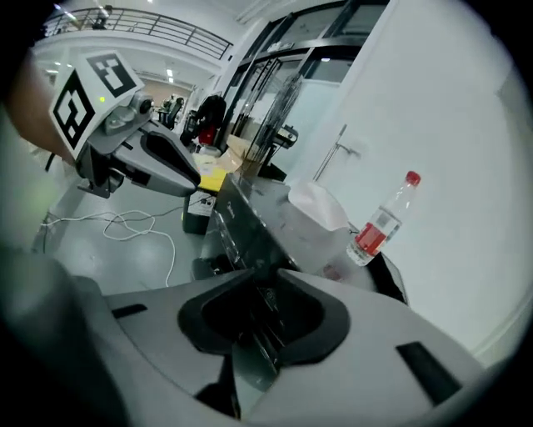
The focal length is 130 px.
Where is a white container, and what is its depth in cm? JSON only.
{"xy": [321, 205], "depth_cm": 31.7}
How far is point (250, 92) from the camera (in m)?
1.950
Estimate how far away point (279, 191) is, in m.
0.382
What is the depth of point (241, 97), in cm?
226.3
